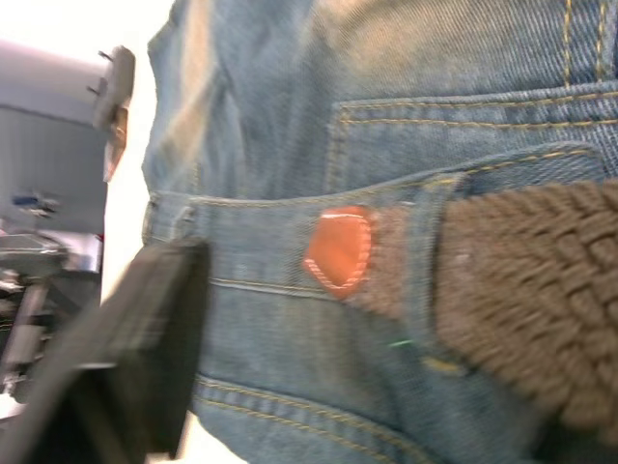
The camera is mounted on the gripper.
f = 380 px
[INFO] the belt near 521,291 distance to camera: 8.5 centimetres
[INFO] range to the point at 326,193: 15.5 centimetres
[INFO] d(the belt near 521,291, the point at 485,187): 3.2 centimetres
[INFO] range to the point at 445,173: 11.2 centimetres
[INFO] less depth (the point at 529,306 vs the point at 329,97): The point at 529,306
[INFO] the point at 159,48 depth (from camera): 50.0 centimetres
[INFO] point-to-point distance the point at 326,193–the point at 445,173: 5.4 centimetres
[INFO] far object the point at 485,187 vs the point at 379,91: The point at 379,91
